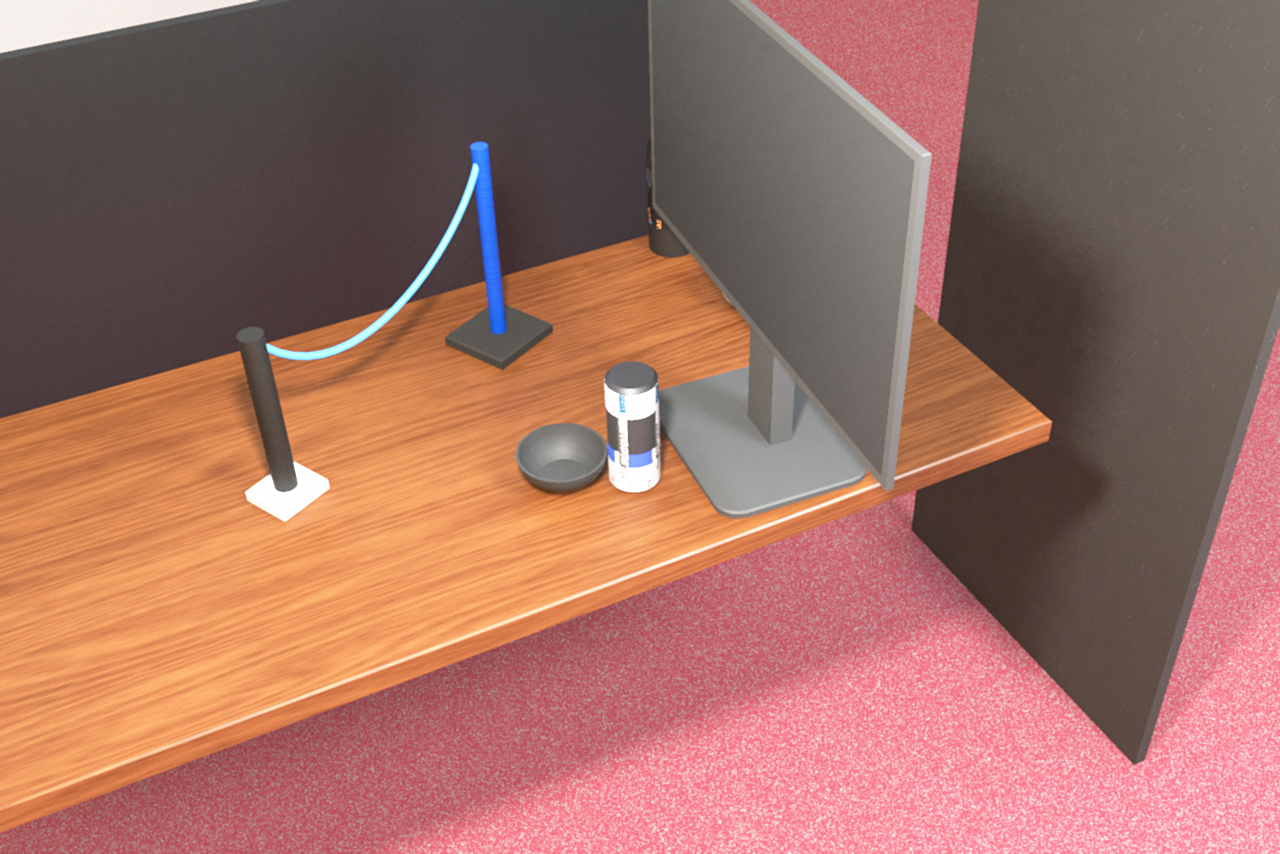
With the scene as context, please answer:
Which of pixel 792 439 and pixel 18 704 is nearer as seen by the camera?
pixel 18 704

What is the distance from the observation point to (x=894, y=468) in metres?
1.24

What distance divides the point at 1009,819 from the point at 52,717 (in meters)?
1.33

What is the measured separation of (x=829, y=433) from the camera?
5.011 feet

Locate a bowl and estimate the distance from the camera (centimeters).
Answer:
(561, 456), 151.6 centimeters

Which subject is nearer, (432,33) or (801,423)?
(801,423)

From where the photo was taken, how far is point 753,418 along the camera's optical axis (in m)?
1.54

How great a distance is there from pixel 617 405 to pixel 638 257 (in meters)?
0.46

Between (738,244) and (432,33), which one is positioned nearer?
(738,244)

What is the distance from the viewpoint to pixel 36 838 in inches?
81.17

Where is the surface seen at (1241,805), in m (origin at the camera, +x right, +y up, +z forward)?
(0.856, -0.538, 2.053)

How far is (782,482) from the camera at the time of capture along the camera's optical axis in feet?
4.82

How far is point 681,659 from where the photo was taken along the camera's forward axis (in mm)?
2293

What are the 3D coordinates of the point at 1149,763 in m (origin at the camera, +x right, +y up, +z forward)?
(0.746, -0.493, 2.113)

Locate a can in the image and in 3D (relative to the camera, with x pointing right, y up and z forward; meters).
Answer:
(633, 426), at (-0.006, 0.000, 1.417)

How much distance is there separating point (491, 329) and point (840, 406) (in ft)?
1.73

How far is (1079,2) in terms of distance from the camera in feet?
5.69

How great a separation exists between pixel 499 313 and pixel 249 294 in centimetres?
48.3

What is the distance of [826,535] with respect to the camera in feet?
8.22
